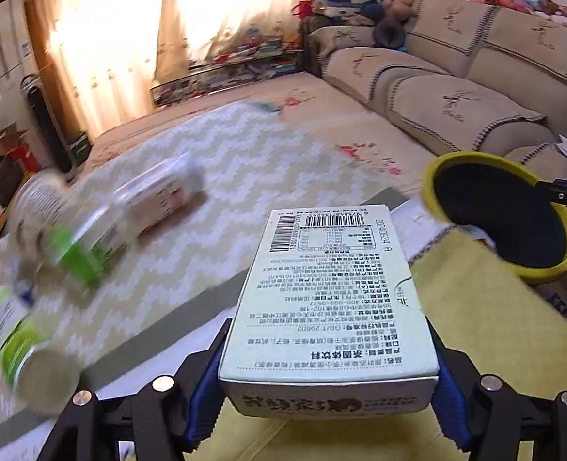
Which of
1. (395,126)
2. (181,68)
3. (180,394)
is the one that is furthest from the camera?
(181,68)

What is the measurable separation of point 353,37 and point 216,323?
213.3cm

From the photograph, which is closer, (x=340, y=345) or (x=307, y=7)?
(x=340, y=345)

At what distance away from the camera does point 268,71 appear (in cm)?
219.0

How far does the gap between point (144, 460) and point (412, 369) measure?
2.97 inches

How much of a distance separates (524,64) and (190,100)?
7.359ft

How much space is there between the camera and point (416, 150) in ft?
4.000

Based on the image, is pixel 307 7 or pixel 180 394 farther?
pixel 307 7

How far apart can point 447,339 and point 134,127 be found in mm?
2332

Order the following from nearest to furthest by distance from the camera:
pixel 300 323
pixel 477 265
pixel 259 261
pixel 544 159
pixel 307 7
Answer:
1. pixel 300 323
2. pixel 259 261
3. pixel 477 265
4. pixel 544 159
5. pixel 307 7

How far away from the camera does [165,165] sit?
24.9cm

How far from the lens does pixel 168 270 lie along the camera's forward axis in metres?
0.222

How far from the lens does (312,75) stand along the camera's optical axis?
2.128m

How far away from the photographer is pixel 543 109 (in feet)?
3.031

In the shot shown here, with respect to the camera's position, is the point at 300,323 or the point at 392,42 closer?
the point at 300,323

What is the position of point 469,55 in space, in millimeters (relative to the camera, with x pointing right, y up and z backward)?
(1037, 1059, -1271)

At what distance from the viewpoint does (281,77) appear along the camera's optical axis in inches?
85.09

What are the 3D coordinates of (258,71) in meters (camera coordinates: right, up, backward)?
(-0.240, 1.288, -2.175)

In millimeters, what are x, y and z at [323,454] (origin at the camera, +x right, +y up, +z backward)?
(17, -115, -121)

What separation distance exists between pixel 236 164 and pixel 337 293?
231mm

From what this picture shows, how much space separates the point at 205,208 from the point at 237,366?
0.200 meters

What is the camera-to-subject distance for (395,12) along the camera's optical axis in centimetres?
169.1

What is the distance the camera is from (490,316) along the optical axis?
0.160 metres
